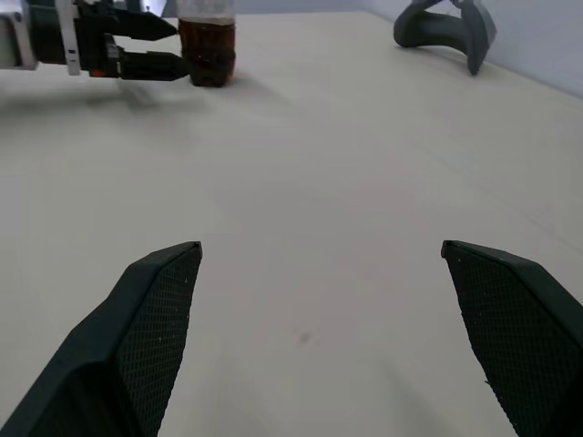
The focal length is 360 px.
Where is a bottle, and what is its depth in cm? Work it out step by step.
Pixel: (205, 20)
Opposite edges: (181, 44), (234, 42)
Size in the image = √((234 - 181)² + (44 - 42)²) = 53 px
Physical size ≈ 5.8 cm
Distance from the camera = focal length · physical size / size in the image = 360 · 5.8 / 53 = 39.4 cm
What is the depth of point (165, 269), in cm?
7.6
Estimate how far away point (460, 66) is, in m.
0.60
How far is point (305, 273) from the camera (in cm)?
23.2
